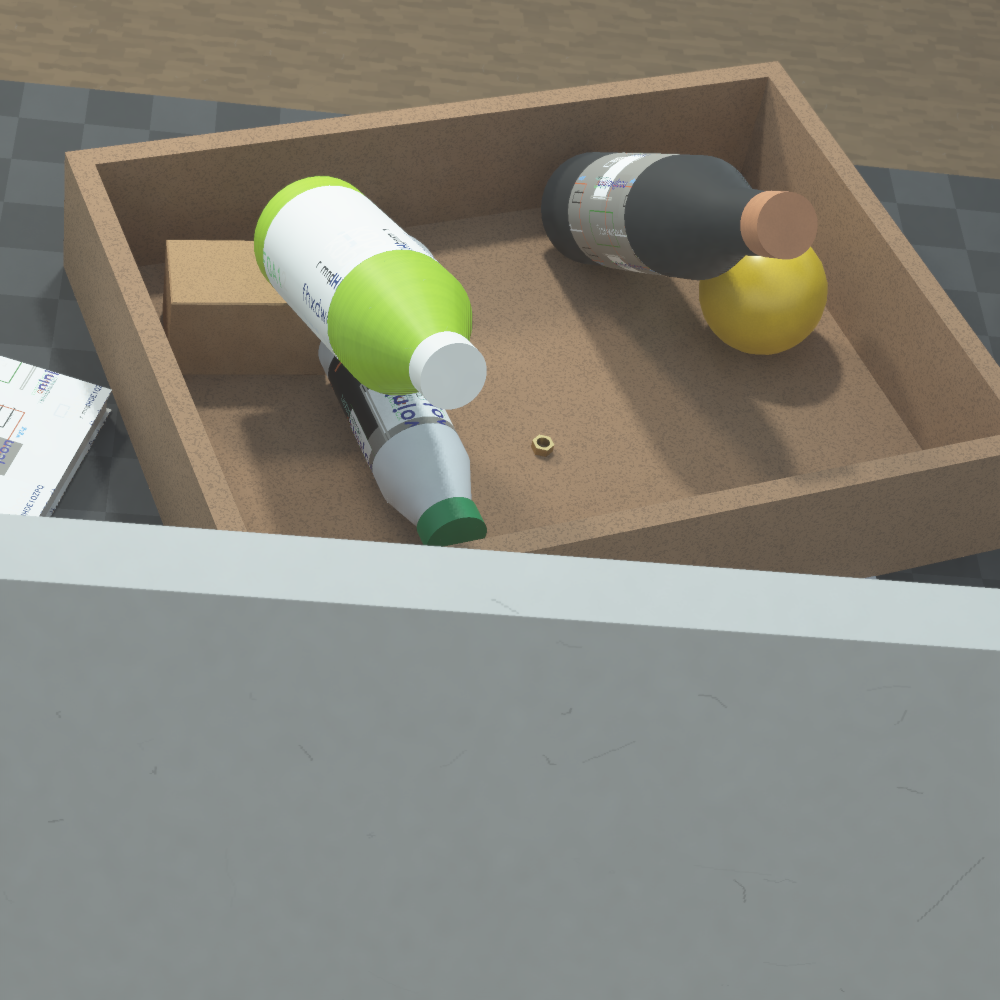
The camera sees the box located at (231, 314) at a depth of 111 cm.
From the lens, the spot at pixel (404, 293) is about 98 cm away.
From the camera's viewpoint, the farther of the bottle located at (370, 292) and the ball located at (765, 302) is the ball.
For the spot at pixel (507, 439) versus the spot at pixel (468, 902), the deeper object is the spot at pixel (507, 439).
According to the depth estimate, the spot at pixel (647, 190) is 110 cm from the camera.
